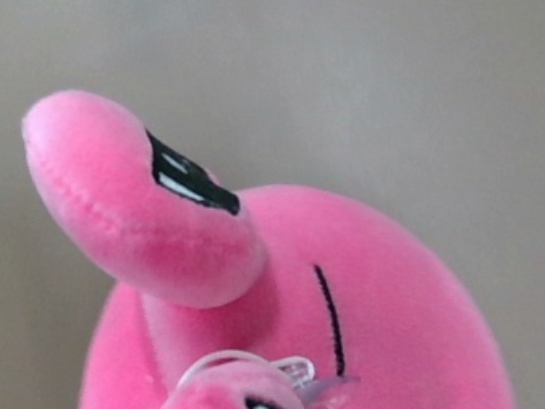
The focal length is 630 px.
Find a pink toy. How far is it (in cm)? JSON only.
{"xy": [275, 274], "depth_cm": 17.2}
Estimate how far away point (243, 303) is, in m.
0.16
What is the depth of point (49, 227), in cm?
63.7
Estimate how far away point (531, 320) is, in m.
0.47
